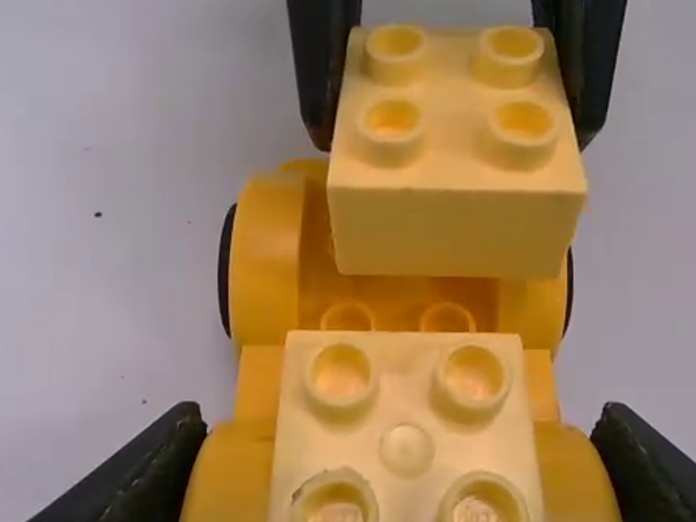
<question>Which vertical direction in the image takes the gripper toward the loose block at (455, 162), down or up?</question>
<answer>up</answer>
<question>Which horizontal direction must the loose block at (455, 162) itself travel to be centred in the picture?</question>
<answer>left</answer>
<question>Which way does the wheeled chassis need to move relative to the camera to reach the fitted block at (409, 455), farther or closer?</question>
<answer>closer</answer>
